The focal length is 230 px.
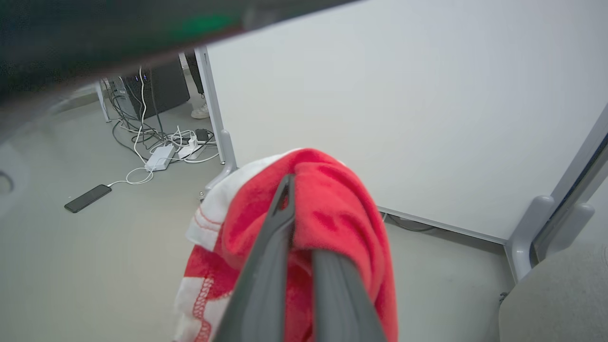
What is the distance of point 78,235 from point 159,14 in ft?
3.527

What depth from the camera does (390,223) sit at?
77.0 cm

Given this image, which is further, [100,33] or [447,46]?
[447,46]

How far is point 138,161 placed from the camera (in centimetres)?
117.9

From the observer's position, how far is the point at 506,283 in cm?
58.3

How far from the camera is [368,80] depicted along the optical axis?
21.94 inches

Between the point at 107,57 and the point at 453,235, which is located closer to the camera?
the point at 107,57

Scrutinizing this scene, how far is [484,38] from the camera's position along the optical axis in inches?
16.70

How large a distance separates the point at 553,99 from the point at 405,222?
1.608ft

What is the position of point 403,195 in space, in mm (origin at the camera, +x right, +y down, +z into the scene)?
(297, 78, 674)

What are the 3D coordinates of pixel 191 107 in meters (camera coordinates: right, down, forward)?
(-0.932, -0.521, 1.938)

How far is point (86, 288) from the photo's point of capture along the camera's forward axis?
2.021 feet

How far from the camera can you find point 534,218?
54.0 centimetres

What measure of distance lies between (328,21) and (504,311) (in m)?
0.691

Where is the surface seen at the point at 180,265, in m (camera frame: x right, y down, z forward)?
(-0.351, 0.278, 0.660)

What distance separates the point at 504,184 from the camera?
53.7 cm

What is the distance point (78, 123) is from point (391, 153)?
2.254 metres

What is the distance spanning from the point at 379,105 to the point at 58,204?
51.13 inches

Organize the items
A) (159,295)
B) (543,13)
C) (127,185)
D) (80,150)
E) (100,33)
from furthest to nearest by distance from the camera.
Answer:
(80,150) → (127,185) → (159,295) → (543,13) → (100,33)

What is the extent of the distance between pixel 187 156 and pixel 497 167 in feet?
4.032

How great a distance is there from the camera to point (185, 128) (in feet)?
5.190

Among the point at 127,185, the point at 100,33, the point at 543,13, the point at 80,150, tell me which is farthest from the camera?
the point at 80,150

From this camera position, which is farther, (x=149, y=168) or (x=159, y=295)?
(x=149, y=168)
